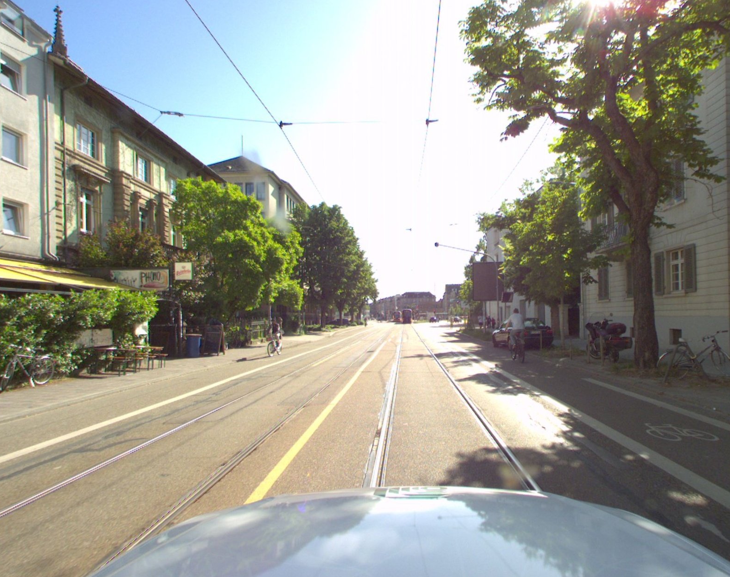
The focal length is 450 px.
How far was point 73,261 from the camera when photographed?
856 inches

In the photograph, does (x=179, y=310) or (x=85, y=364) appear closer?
(x=85, y=364)

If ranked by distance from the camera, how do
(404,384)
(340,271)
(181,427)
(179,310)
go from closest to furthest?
(181,427)
(404,384)
(179,310)
(340,271)

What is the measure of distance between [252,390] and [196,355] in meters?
11.6

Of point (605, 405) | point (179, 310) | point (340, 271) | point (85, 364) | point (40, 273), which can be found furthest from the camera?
point (340, 271)

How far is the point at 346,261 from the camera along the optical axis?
2075 inches

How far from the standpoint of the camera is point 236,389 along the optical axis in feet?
34.2

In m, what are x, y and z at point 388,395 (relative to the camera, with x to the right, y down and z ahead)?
(0.50, 2.10, 8.81)

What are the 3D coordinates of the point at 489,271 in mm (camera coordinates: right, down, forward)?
(10077, -1322, 35564)

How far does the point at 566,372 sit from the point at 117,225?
19.4 metres

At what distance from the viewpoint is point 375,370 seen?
12804 mm

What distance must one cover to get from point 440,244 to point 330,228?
24732 mm

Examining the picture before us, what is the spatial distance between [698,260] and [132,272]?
73.6ft

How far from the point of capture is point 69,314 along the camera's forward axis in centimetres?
1373

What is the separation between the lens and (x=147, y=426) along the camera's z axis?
675cm

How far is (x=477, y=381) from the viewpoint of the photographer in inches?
390

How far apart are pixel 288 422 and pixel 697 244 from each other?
50.1ft

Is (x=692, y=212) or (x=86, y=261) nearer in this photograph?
(x=692, y=212)

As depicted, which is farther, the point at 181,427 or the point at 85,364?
the point at 85,364

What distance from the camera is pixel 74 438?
634 cm

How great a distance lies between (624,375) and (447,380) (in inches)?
168

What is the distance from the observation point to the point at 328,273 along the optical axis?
51880 mm

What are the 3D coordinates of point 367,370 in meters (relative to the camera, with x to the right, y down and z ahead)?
(0.11, 2.34, 12.76)
